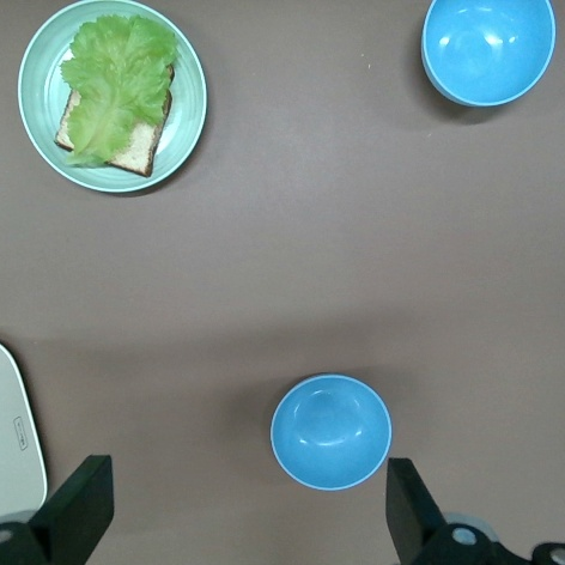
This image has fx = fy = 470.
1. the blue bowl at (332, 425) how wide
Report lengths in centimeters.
13.4 cm
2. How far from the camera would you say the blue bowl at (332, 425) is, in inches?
22.0 in
